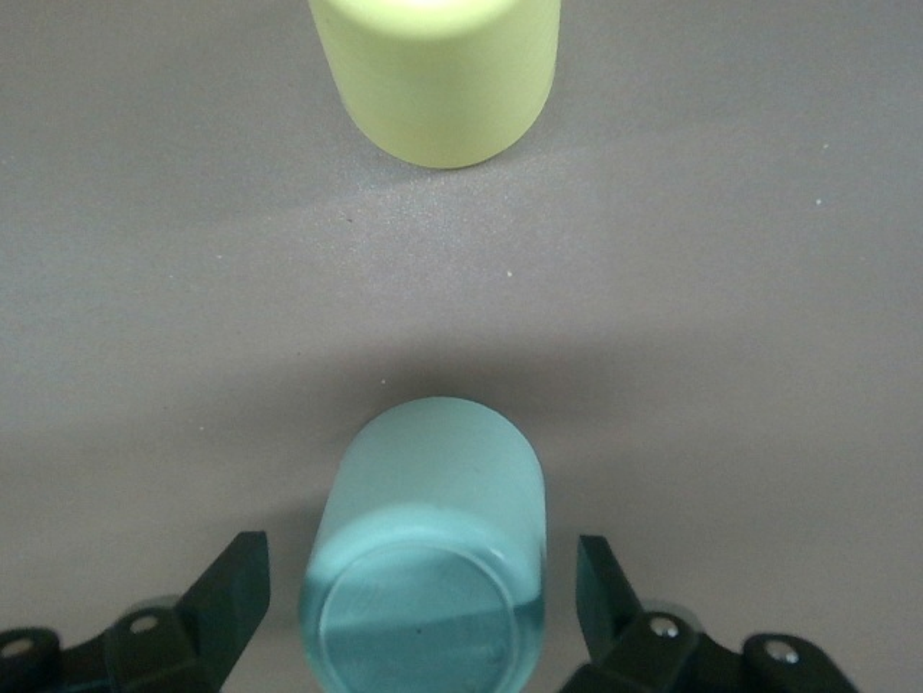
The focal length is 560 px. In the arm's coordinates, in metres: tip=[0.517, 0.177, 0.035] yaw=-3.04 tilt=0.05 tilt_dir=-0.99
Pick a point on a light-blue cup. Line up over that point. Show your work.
Light-blue cup: at (424, 591)
Spot straight below the gripper: (428, 552)
Offset right in the picture ~ 0.003 m
Offset up in the picture ~ 0.010 m (measured parallel to the ground, though from here the point appears below the landing spot)
Picture right, in the arm's axes = (cos(yaw), sin(yaw)) = (cos(-3.04), sin(-3.04)) = (-0.995, -0.101)
Picture up, in the arm's axes = (-sin(yaw), cos(yaw)) = (0.101, -0.995)
Move = offset right * picture right + offset up * picture up = 0.003 * (-0.995, -0.101) + 0.010 * (0.101, -0.995) = (-0.002, -0.010) m
Target = tip + move = (0.517, 0.177) + (-0.002, -0.010) = (0.515, 0.167) m
Length of the move = sqrt((-0.002)**2 + (-0.010)**2) = 0.010 m
Lined up already (within 0.02 m)? 0.010 < 0.02, so yes
